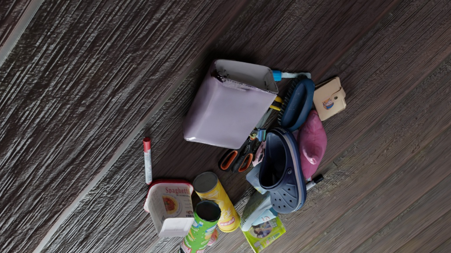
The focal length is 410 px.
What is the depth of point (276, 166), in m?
1.07
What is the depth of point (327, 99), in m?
1.04
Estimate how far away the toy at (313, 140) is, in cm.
100.6
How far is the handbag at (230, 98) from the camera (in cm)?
87.9
